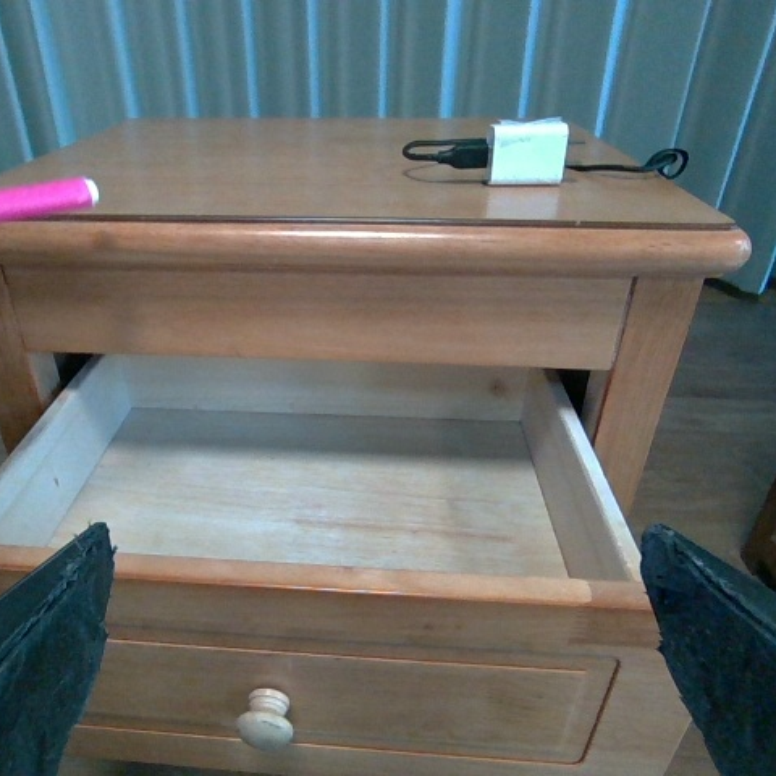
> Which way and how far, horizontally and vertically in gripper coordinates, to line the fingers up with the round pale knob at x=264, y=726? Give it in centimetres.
You'd move 2.9 centimetres left and 19.0 centimetres down.
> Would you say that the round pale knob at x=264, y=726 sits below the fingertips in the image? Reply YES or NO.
YES.
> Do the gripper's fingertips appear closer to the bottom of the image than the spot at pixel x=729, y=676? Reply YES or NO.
NO.
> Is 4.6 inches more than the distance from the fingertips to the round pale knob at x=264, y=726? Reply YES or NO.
NO
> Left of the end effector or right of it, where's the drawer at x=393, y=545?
Right, as far as I can tell.
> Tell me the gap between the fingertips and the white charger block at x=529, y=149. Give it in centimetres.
38.0 centimetres away.
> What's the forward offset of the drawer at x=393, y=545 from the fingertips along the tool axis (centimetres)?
Approx. 22.9 centimetres.
